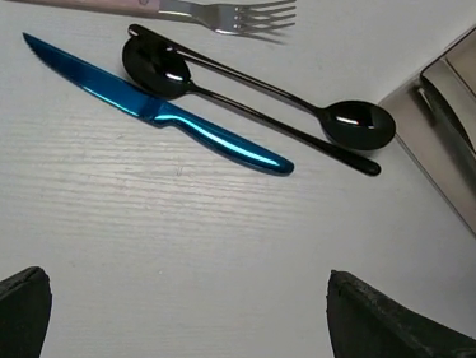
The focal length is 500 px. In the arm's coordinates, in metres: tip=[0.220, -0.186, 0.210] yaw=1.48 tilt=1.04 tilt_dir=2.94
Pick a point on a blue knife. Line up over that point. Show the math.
Blue knife: pixel (93, 79)
Spot straight below the gripper: (145, 290)
Gap right in the image: about -0.040 m
Gap up in the image: about 0.149 m
Image right, in the arm's axes = (cos(yaw), sin(yaw)) = (cos(1.48), sin(1.48)) = (0.091, 0.996)
Image up, in the arm's axes = (-sin(yaw), cos(yaw)) = (-0.996, 0.091)
Move = gap right * image right + gap up * image up = -0.040 * (0.091, 0.996) + 0.149 * (-0.996, 0.091) = (-0.152, -0.026) m
Goal = tip + move = (0.220, -0.186) + (-0.152, -0.026) = (0.068, -0.212) m
Length of the move = sqrt((-0.152)^2 + (-0.026)^2) = 0.154 m
Lined up before moving (within 0.02 m)? 0.154 >= 0.02, so no
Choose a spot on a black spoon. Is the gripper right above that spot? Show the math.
Black spoon: pixel (357, 124)
Spot straight below the gripper: (145, 290)
Gap right in the image: about 0.152 m
Gap up in the image: about 0.121 m
Image right, in the arm's axes = (cos(yaw), sin(yaw)) = (cos(1.48), sin(1.48)) = (0.091, 0.996)
Image up, in the arm's axes = (-sin(yaw), cos(yaw)) = (-0.996, 0.091)
Move = gap right * image right + gap up * image up = 0.152 * (0.091, 0.996) + 0.121 * (-0.996, 0.091) = (-0.107, 0.162) m
Goal = tip + move = (0.220, -0.186) + (-0.107, 0.162) = (0.113, -0.024) m
Length of the move = sqrt((-0.107)^2 + 0.162^2) = 0.194 m
Lined up (within 0.02 m)? 0.194 >= 0.02, so no
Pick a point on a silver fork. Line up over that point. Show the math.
Silver fork: pixel (262, 18)
Spot straight below the gripper: (145, 290)
Gap right in the image: about 0.086 m
Gap up in the image: about 0.208 m
Image right, in the arm's axes = (cos(yaw), sin(yaw)) = (cos(1.48), sin(1.48)) = (0.091, 0.996)
Image up, in the arm's axes = (-sin(yaw), cos(yaw)) = (-0.996, 0.091)
Move = gap right * image right + gap up * image up = 0.086 * (0.091, 0.996) + 0.208 * (-0.996, 0.091) = (-0.199, 0.105) m
Goal = tip + move = (0.220, -0.186) + (-0.199, 0.105) = (0.021, -0.081) m
Length of the move = sqrt((-0.199)^2 + 0.105^2) = 0.225 m
Lined up before moving (within 0.02 m)? 0.225 >= 0.02, so no
